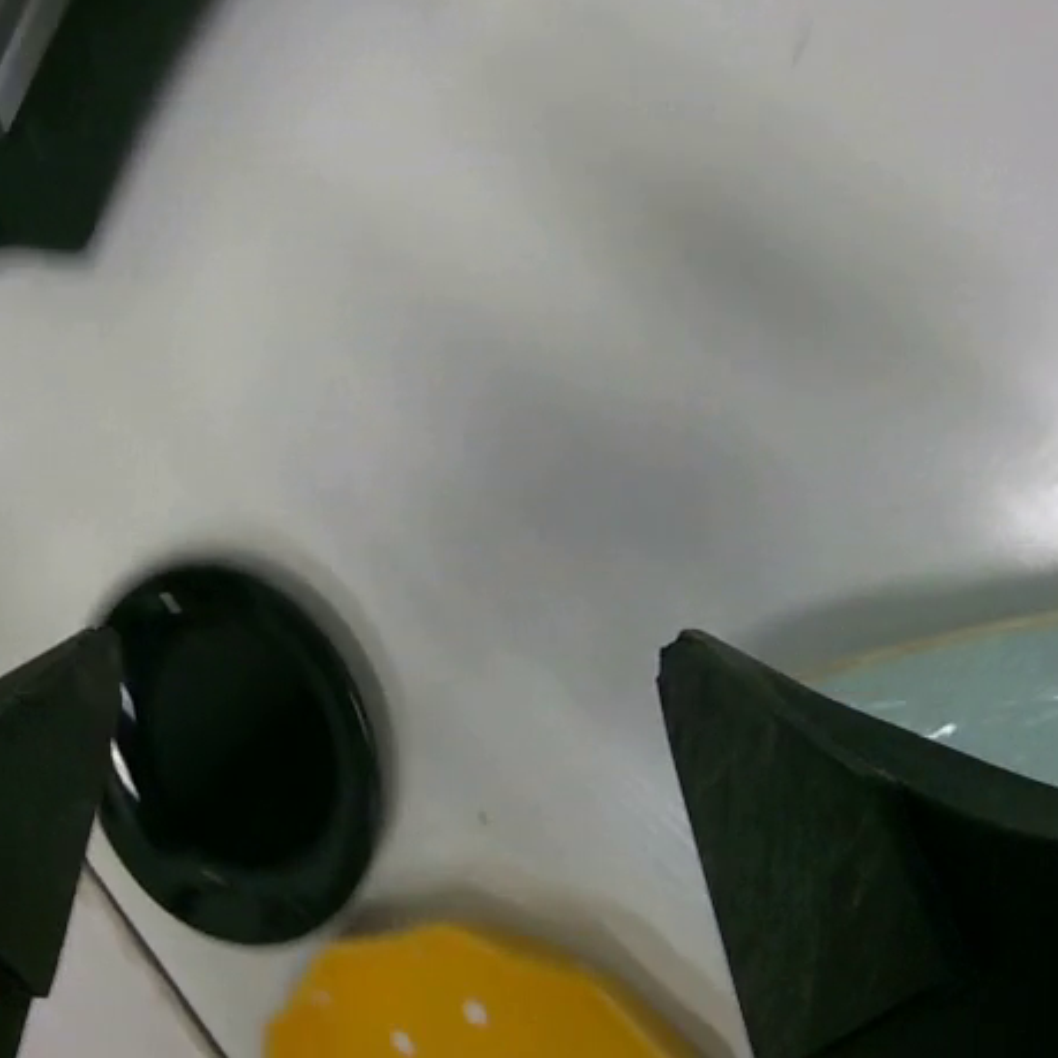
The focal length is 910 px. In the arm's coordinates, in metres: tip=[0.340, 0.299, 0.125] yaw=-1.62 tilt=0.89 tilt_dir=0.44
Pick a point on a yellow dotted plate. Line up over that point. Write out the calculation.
Yellow dotted plate: pixel (427, 992)
Where the gripper would land: (628, 547)
Error right in the image ~ -0.063 m
Error up in the image ~ -0.156 m
Image right, in the arm's axes = (cos(yaw), sin(yaw)) = (cos(-1.62), sin(-1.62)) = (-0.049, -0.999)
Image up, in the arm's axes = (-sin(yaw), cos(yaw)) = (0.999, -0.049)
Move = error right * image right + error up * image up = -0.063 * (-0.049, -0.999) + (-0.156) * (0.999, -0.049) = (-0.153, 0.071) m
Goal = tip + move = (0.340, 0.299) + (-0.153, 0.071) = (0.187, 0.370) m
Distance to move = sqrt((-0.153)**2 + 0.071**2) = 0.169 m
Lined up before the move (within 0.02 m)? 0.169 >= 0.02, so no
